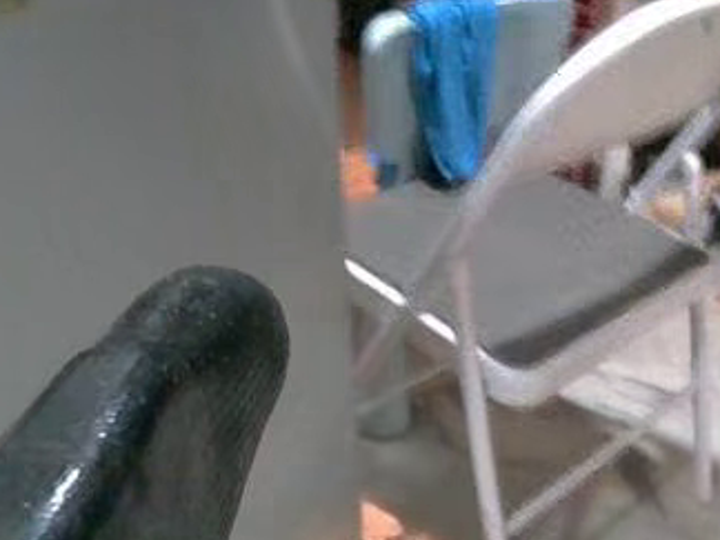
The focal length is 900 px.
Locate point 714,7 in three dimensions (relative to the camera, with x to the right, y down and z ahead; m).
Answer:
(0.308, -0.229, 0.748)

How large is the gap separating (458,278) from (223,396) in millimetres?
752

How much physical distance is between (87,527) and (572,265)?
3.150 feet

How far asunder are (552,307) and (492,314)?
6.6 centimetres

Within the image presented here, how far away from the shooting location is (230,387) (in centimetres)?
8.9

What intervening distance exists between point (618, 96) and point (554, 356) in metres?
0.26

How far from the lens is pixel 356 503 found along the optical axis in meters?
0.85

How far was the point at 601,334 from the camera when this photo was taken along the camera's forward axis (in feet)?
2.96

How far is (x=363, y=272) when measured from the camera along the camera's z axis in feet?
3.25

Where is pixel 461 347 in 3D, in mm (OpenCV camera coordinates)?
(98, 75, 855)

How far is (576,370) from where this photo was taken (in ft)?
2.92

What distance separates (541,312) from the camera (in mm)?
921

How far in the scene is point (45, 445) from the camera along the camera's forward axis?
0.07 m

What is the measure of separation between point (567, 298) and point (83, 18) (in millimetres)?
616

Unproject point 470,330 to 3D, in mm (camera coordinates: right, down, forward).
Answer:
(106, 58, 847)

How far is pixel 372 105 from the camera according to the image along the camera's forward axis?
108.4 cm

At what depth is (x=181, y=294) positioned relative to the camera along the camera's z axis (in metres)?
0.09
